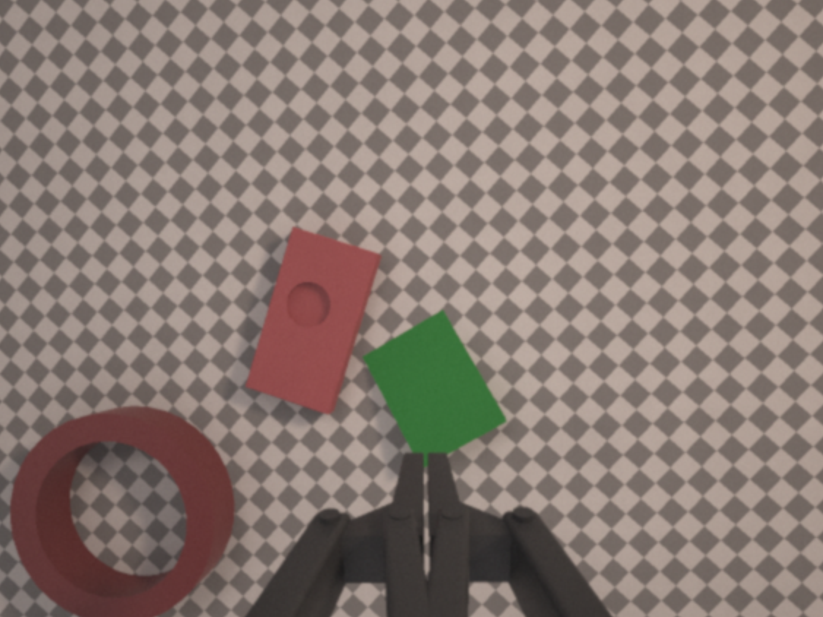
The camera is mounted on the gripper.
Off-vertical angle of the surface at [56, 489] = 0 degrees
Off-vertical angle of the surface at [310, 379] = 90 degrees
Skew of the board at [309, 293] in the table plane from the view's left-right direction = 72 degrees
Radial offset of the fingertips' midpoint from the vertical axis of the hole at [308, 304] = 0.08 m
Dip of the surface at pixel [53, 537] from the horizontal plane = 90 degrees
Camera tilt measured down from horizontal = 84 degrees
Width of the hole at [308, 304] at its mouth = 0.02 m
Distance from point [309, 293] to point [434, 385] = 0.07 m
